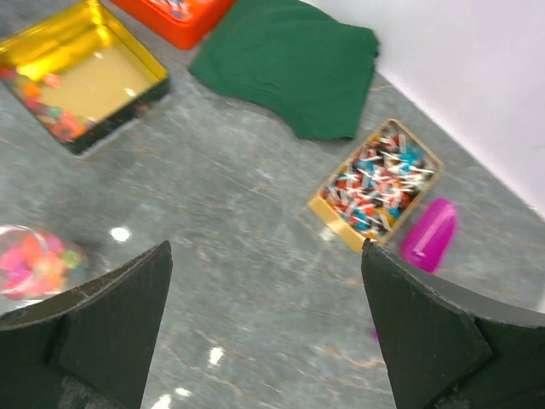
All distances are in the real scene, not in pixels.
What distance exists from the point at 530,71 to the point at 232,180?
0.441 metres

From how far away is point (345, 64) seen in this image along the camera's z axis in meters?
0.559

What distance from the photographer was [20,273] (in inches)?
13.71

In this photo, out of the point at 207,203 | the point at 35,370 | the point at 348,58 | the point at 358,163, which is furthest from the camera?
the point at 348,58

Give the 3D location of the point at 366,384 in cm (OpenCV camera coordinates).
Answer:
(13.1, 24.5, 45.1)

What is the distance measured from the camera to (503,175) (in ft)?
1.934

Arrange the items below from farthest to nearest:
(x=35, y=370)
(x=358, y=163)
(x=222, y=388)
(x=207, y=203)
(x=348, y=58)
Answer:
1. (x=348, y=58)
2. (x=358, y=163)
3. (x=207, y=203)
4. (x=222, y=388)
5. (x=35, y=370)

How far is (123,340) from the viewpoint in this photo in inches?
4.04

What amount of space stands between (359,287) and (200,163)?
0.296 m

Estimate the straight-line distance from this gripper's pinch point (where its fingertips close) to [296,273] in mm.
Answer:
336

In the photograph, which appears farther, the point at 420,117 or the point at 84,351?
the point at 420,117

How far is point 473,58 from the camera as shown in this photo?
492 mm

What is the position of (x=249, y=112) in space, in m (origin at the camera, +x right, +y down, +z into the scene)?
(-0.035, -0.148, 0.529)

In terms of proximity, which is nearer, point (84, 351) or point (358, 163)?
point (84, 351)

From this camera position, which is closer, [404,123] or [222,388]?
[222,388]

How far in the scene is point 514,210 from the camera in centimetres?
58.0

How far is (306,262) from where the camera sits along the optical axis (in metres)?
0.481

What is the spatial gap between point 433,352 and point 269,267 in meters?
0.388

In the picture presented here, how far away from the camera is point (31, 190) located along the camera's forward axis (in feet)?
1.426

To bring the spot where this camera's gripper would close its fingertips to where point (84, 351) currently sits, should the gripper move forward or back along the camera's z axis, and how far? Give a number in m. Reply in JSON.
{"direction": "back", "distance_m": 0.067}

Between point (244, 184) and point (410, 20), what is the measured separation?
365 mm

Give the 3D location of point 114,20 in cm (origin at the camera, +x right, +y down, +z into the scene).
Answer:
(-22.8, -26.9, 47.9)

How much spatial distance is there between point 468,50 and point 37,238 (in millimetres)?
622

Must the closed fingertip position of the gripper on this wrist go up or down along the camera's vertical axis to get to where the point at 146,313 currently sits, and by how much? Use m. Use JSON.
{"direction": "down", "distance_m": 0.018}

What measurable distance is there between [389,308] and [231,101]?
46.8 cm

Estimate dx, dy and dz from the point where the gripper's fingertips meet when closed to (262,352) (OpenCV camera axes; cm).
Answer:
(-0.9, 17.3, 28.8)

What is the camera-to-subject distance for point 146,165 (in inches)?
18.67
